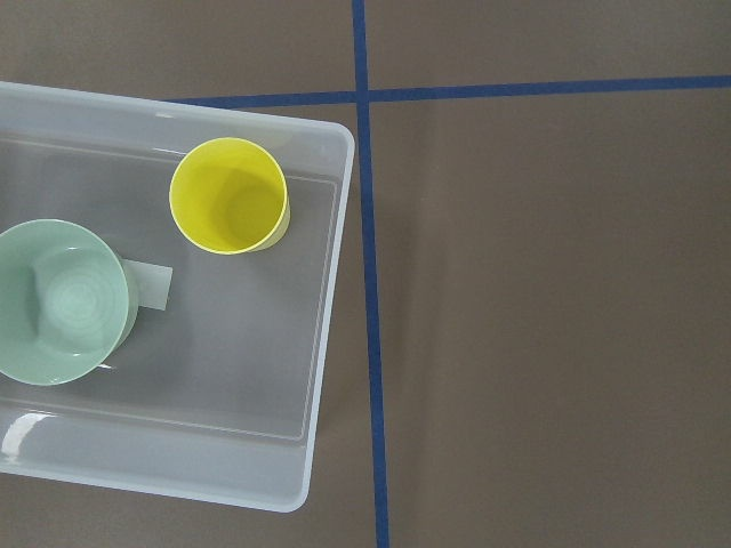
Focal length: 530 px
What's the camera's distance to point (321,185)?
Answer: 0.431 m.
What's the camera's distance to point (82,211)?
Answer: 0.431 m.
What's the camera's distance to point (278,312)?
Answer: 0.427 m.
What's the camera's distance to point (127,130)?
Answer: 0.394 m.
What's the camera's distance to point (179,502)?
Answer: 0.421 m.
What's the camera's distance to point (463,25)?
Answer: 0.435 m.
